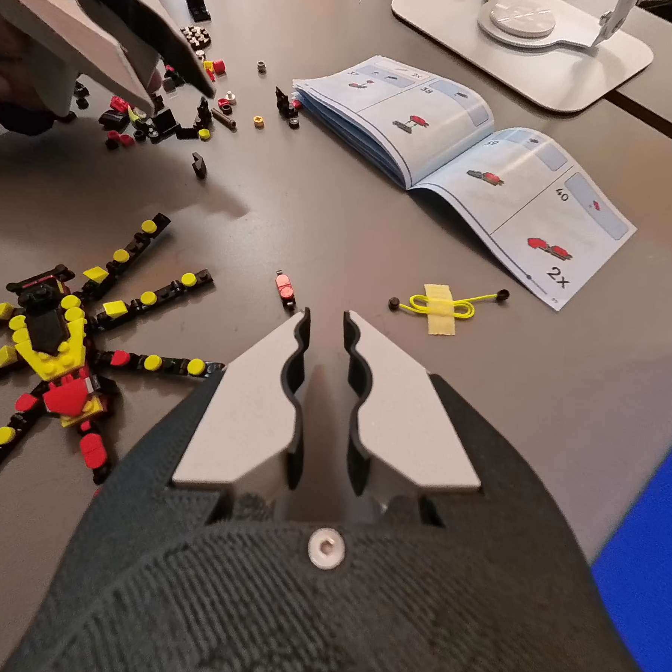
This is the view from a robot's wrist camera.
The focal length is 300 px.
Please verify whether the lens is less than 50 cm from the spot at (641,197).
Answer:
yes
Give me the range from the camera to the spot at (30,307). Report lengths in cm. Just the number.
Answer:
14.7
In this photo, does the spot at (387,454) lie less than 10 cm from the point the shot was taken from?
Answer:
yes
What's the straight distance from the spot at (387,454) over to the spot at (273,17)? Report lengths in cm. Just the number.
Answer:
42.2
